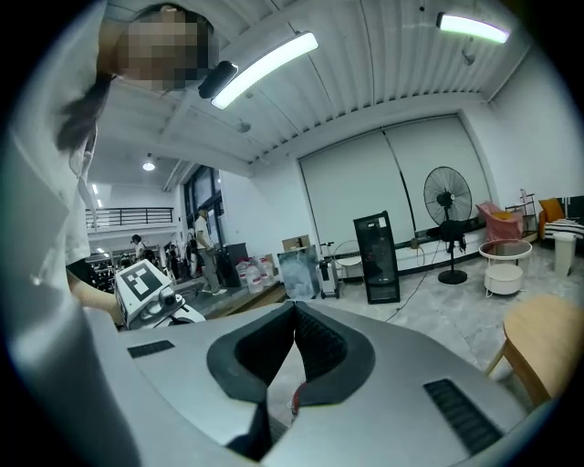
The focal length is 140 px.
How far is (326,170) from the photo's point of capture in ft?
8.426

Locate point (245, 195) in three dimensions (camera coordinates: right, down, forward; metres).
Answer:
(-1.236, -0.975, 3.296)

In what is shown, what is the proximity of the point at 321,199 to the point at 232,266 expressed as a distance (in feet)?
7.376

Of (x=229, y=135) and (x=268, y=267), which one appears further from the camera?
(x=268, y=267)

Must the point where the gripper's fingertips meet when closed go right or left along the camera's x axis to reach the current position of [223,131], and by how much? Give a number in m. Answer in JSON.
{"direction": "left", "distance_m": 1.172}

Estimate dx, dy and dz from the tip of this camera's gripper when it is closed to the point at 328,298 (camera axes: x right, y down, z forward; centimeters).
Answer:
(50.9, 92.6, 183.9)

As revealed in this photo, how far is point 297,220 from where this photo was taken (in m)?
2.720

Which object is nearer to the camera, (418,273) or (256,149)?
(418,273)

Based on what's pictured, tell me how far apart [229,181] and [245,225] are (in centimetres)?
145.0

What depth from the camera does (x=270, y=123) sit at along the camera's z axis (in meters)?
1.965

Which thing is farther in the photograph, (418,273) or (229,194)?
(229,194)

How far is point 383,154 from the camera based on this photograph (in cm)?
205.5

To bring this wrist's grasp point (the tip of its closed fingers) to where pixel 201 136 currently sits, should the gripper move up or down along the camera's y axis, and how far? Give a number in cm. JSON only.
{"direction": "up", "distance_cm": 163.5}

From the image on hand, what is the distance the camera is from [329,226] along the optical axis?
2.640m

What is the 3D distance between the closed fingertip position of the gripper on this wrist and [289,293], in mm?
2355

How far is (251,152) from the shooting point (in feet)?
8.676

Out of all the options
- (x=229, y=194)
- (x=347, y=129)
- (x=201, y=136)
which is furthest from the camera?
(x=229, y=194)

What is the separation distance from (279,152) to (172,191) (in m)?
6.697

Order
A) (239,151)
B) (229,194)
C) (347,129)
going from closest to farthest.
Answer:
(347,129)
(239,151)
(229,194)

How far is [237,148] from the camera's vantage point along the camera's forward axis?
7.702 feet

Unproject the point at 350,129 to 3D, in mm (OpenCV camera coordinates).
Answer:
(1005, -1894, 2021)

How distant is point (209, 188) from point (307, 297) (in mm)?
5068

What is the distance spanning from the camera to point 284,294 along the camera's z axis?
7.541ft

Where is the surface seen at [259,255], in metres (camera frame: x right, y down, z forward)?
(-0.785, 0.483, 2.989)

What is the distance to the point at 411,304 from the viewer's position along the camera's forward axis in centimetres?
116.3

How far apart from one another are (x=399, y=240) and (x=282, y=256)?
2.082 m

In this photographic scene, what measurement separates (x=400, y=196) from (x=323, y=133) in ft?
5.910
